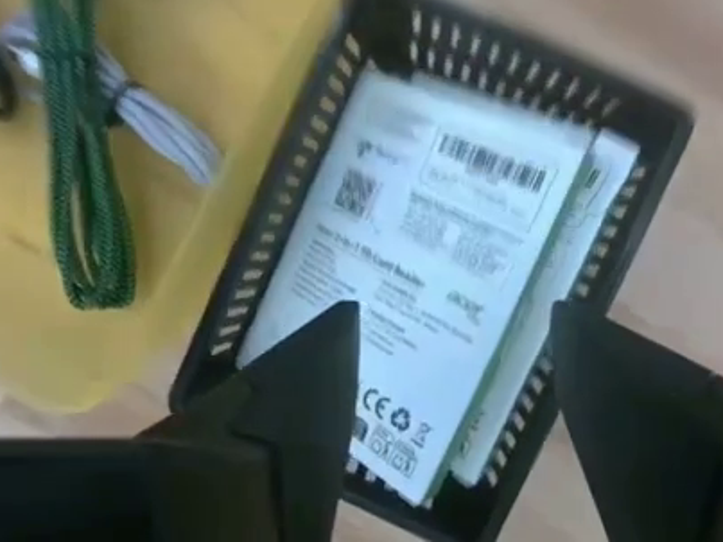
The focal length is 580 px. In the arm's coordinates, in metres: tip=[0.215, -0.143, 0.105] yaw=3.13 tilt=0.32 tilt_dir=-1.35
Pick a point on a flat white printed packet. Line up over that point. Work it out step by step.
Flat white printed packet: at (427, 275)
Going straight down, the gripper lands at: (455, 278)
Error right in the image ≈ -0.008 m
Error up in the image ≈ 0.001 m
Image right, in the arm's axes = (cos(yaw), sin(yaw)) = (cos(3.13), sin(3.13)) = (-1.000, 0.012)
Image up, in the arm's axes = (-sin(yaw), cos(yaw)) = (-0.012, -1.000)
Move = error right × image right + error up × image up = -0.008 × (-1.000, 0.012) + 0.001 × (-0.012, -1.000) = (0.008, -0.001) m
New position = tip + move = (0.215, -0.143) + (0.008, -0.001) = (0.223, -0.144) m
Length of the move = √(0.008² + (-0.001)²) = 0.008 m
Already lined up (within 0.02 m)? 0.008 < 0.02, so yes
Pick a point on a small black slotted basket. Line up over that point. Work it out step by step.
Small black slotted basket: at (366, 4)
Going straight down, the gripper lands at: (455, 278)
Error right in the image ≈ -0.028 m
Error up in the image ≈ 0.081 m
Image right, in the arm's axes = (cos(yaw), sin(yaw)) = (cos(3.13), sin(3.13)) = (-1.000, 0.012)
Image up, in the arm's axes = (-sin(yaw), cos(yaw)) = (-0.012, -1.000)
Move = error right × image right + error up × image up = -0.028 × (-1.000, 0.012) + 0.081 × (-0.012, -1.000) = (0.027, -0.081) m
New position = tip + move = (0.215, -0.143) + (0.027, -0.081) = (0.242, -0.224) m
Length of the move = √(0.027² + (-0.081)²) = 0.085 m
Already lined up (within 0.02 m)? 0.085 ≥ 0.02, so no
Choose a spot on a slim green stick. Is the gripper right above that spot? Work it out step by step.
Slim green stick: at (69, 131)
Going straight down, the gripper lands at: (455, 278)
Error right in the image ≈ -0.142 m
Error up in the image ≈ 0.046 m
Image right, in the arm's axes = (cos(yaw), sin(yaw)) = (cos(3.13), sin(3.13)) = (-1.000, 0.012)
Image up, in the arm's axes = (-sin(yaw), cos(yaw)) = (-0.012, -1.000)
Move = error right × image right + error up × image up = -0.142 × (-1.000, 0.012) + 0.046 × (-0.012, -1.000) = (0.141, -0.048) m
New position = tip + move = (0.215, -0.143) + (0.141, -0.048) = (0.356, -0.191) m
Length of the move = √(0.141² + (-0.048)²) = 0.149 m
Lined up (within 0.02 m)? 0.149 ≥ 0.02, so no
